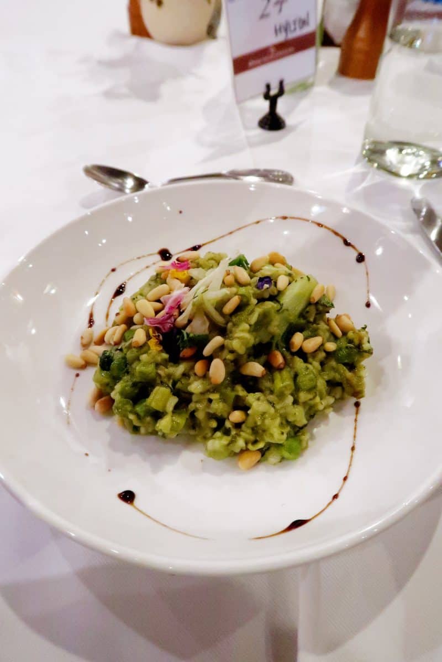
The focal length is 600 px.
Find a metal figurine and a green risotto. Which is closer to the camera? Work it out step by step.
Metal figurine: at (272, 113), depth ≈ 56.1 cm
Green risotto: at (229, 357), depth ≈ 33.5 cm
Comparison: 33.5 < 56.1
Answer: green risotto
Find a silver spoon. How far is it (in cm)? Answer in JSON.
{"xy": [140, 184], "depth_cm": 48.9}
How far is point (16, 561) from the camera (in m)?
0.32
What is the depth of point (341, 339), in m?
0.35
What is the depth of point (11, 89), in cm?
64.9
